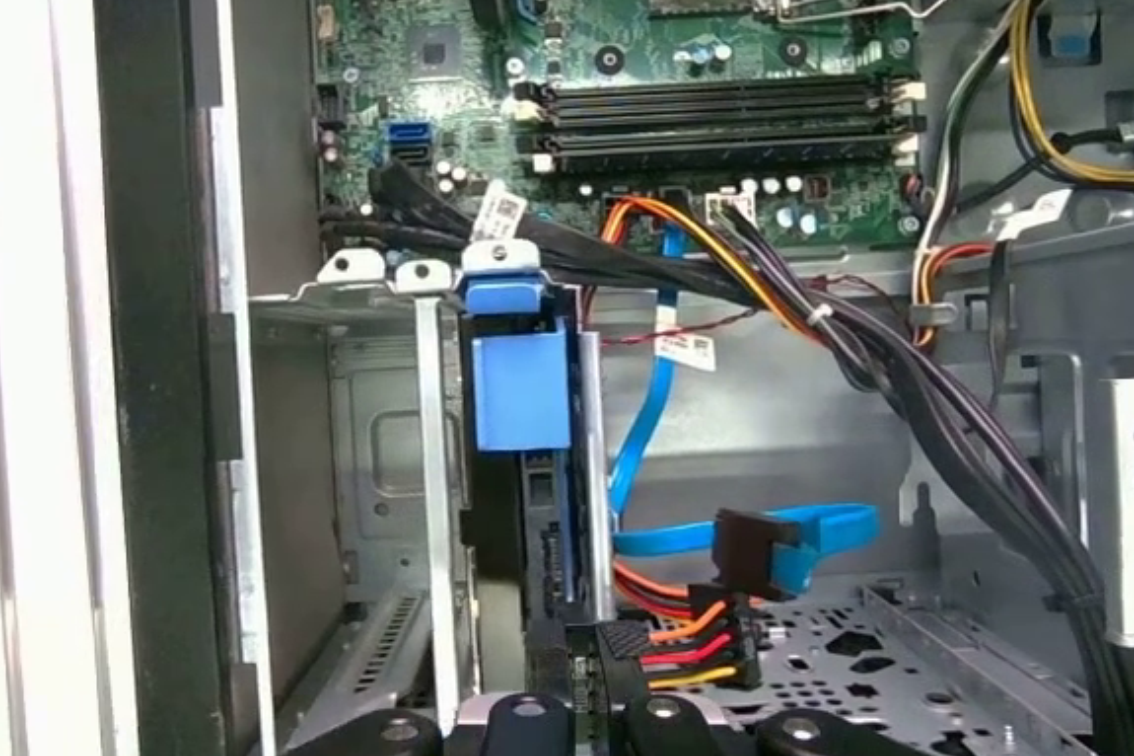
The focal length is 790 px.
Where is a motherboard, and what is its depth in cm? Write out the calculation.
Location: (582, 40)
Edge pixels: (316, 62), (916, 62)
Span in the image = 916 − 316 = 600 px
True span ≈ 24.5 cm
Depth = focal length × true span / span in the image = 790 × 24.5 / 600 = 32.3 cm
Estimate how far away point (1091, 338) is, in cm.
22.7
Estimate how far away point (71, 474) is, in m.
0.340
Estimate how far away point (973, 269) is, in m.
0.276
